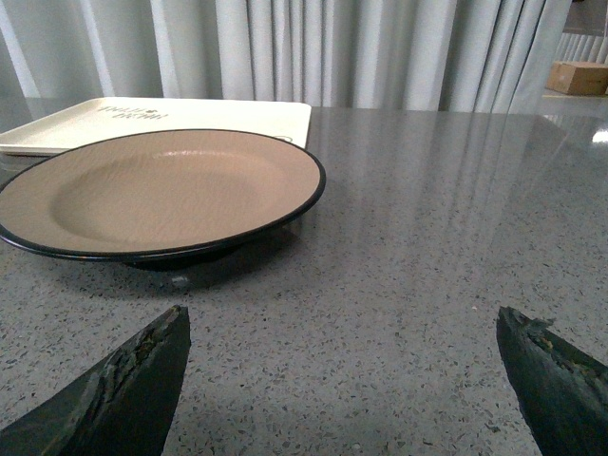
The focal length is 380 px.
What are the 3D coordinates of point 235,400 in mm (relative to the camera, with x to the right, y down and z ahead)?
(-32, 77, 173)

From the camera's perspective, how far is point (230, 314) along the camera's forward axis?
221 millimetres

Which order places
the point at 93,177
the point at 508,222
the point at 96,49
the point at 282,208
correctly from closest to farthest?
the point at 282,208 < the point at 93,177 < the point at 508,222 < the point at 96,49

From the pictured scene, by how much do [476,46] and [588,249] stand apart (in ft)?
1.617

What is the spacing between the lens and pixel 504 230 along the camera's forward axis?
0.318 meters

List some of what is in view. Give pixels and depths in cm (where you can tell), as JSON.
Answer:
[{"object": "cream tray", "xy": [124, 118], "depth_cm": 60.9}, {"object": "beige plate", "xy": [162, 195], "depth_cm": 30.7}, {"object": "brown box", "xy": [581, 77]}]

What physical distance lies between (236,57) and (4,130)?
14.69 inches

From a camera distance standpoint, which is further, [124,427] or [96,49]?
[96,49]

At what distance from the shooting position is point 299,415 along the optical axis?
0.547 ft

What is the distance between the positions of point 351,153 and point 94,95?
570 mm

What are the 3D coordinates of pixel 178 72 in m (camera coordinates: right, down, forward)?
(-0.224, -0.284, 0.668)

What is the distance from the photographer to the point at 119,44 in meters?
0.663

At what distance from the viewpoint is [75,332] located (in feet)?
0.680

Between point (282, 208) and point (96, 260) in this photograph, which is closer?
point (96, 260)

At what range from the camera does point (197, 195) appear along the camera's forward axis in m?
0.310

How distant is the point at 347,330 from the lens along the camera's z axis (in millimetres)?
212

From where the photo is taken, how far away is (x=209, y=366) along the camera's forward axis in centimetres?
18.9

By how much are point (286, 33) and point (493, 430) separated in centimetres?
63.4
